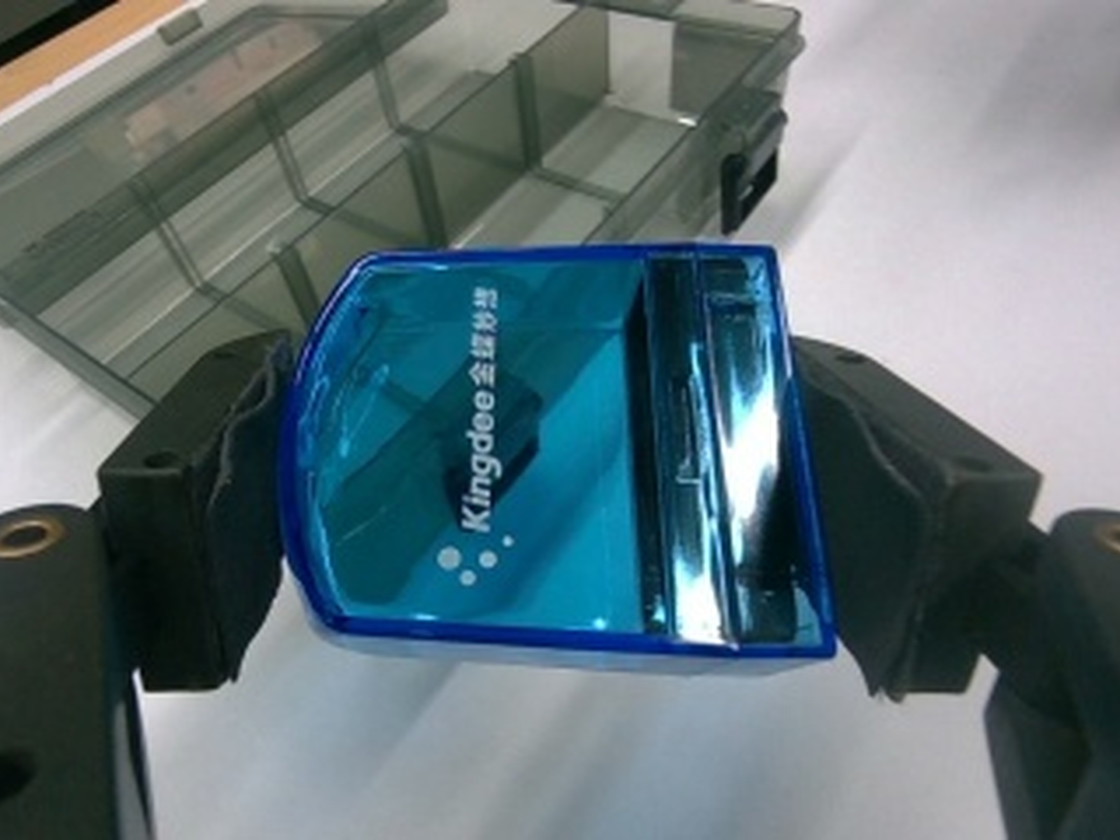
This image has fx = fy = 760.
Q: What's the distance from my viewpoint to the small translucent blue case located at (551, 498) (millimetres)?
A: 87 mm
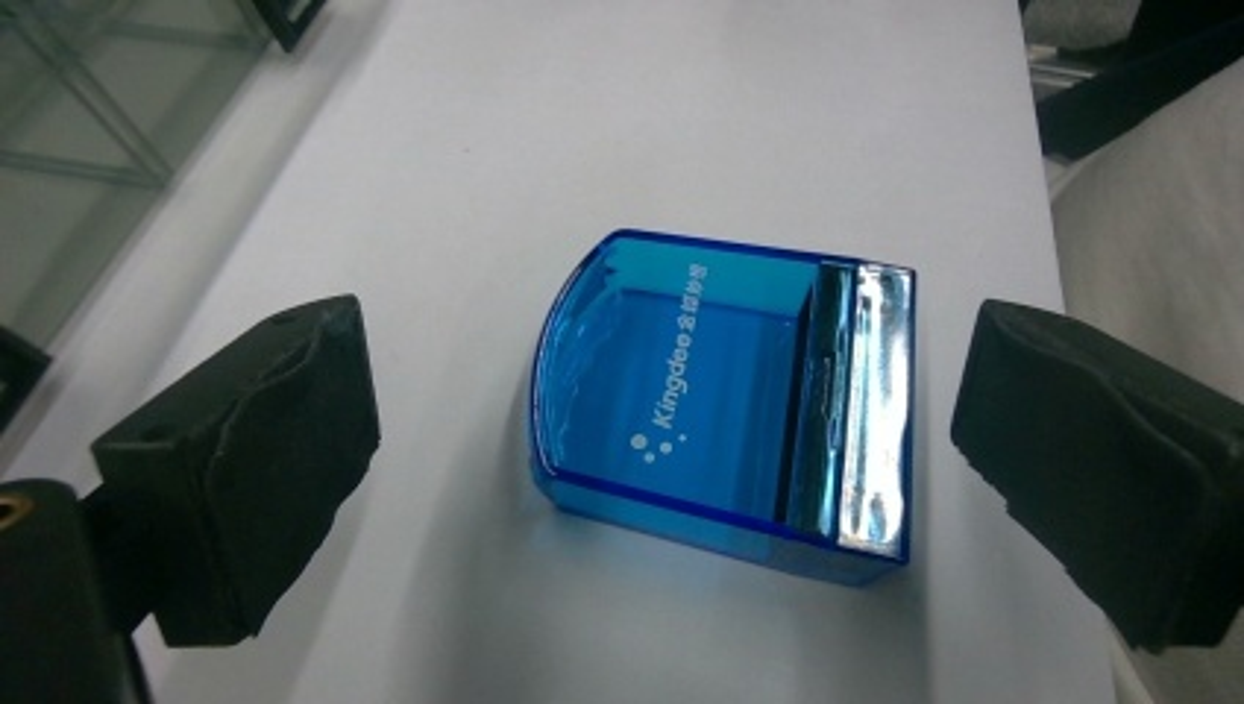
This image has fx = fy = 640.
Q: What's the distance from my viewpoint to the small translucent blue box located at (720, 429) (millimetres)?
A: 113 mm
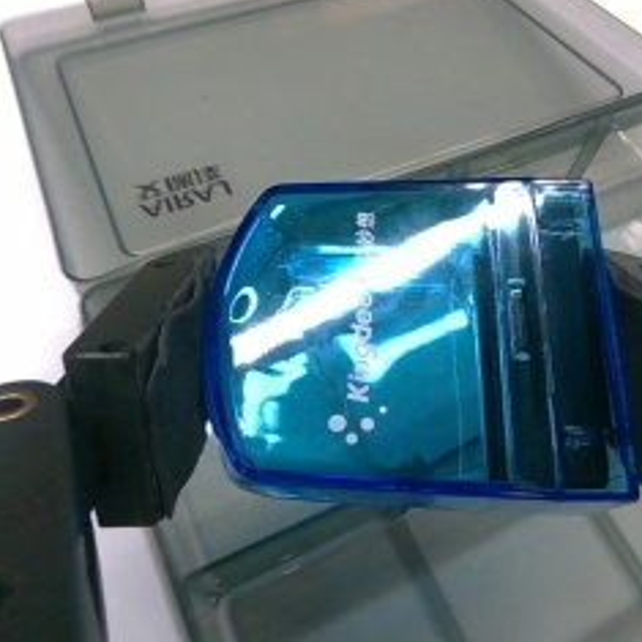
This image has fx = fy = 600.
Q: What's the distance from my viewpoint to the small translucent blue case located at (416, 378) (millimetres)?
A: 86 mm
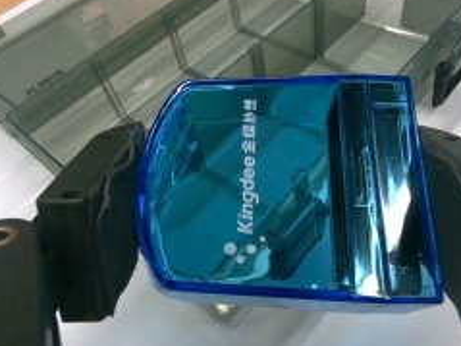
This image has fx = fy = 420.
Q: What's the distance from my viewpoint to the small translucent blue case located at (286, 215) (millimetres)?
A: 87 mm
